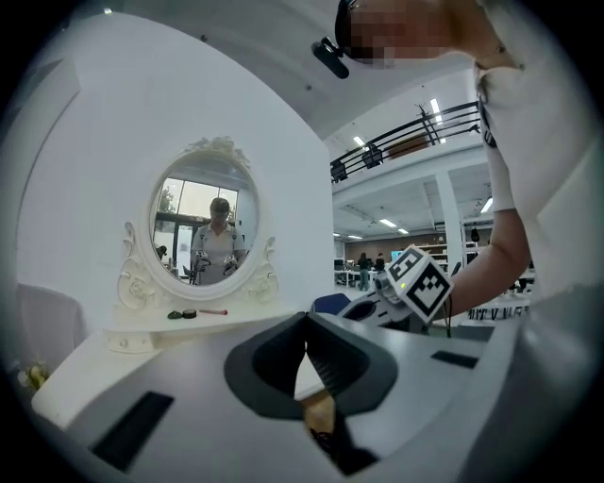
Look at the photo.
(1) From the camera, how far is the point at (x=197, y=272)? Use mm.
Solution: 494 millimeters
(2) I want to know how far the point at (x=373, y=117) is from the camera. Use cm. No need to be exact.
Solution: 293 centimeters
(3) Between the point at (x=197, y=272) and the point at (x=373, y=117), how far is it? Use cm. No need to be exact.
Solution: 489 centimeters
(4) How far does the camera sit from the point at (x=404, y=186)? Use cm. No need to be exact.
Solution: 220 centimeters
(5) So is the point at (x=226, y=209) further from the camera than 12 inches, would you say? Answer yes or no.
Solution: yes
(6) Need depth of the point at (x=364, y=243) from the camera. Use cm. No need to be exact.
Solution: 560 centimeters
